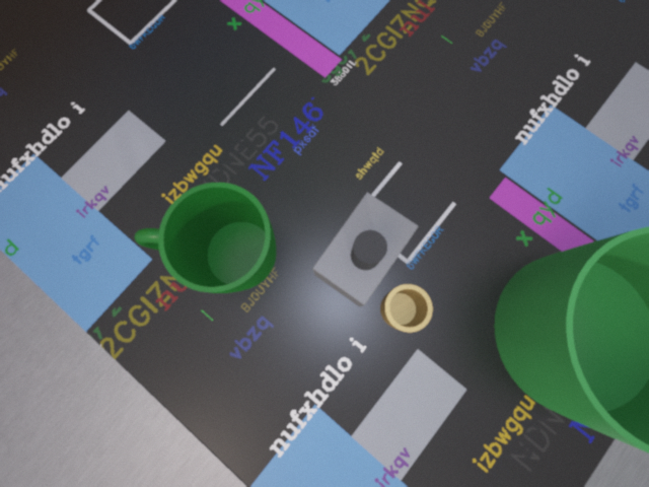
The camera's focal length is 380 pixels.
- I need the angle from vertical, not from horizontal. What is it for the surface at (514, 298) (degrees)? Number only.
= 1
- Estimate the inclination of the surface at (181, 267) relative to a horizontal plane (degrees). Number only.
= 87
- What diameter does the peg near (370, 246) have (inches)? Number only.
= 0.8
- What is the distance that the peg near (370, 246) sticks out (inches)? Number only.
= 1.3
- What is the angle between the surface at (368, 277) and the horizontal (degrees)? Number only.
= 0
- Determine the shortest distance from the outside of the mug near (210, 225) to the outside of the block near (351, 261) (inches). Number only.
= 1.2
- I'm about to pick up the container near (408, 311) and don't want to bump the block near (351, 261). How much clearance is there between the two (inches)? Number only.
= 0.4
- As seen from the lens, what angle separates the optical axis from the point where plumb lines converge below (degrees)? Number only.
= 11
